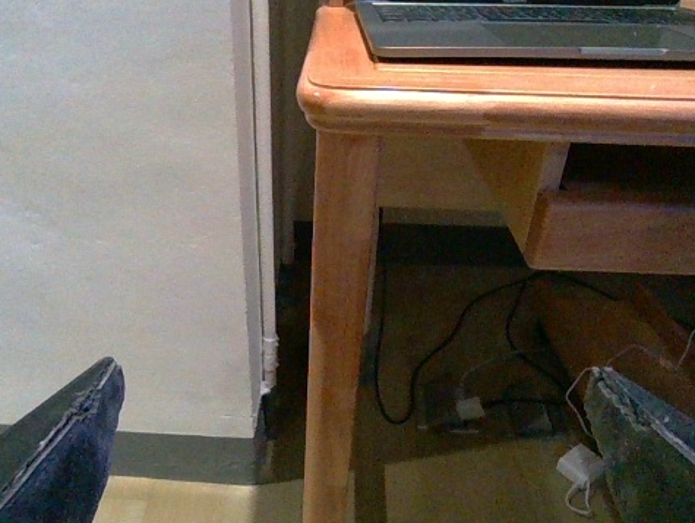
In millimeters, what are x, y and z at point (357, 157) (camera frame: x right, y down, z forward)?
(6, -62, 348)

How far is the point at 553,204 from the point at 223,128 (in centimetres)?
40.5

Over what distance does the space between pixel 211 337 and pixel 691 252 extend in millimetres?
597

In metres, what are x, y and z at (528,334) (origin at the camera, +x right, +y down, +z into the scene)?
(0.407, 0.165, 1.351)

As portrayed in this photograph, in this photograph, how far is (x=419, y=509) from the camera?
0.939m

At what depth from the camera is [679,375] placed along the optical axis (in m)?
1.080

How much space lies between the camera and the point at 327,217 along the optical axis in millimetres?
373

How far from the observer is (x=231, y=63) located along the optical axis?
60.5 cm

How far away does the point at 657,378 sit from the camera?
107.4 cm

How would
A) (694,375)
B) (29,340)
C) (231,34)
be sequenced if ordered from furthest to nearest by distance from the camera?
(694,375), (29,340), (231,34)

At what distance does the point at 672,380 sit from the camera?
1.071m

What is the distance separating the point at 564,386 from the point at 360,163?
100.2cm

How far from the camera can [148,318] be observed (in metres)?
0.775

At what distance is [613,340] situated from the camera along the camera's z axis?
3.856 feet

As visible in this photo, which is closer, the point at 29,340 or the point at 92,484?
the point at 92,484

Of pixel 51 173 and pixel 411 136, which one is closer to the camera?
pixel 411 136

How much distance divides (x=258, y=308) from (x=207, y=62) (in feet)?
1.198

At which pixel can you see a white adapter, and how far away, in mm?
[580,462], 1012 mm
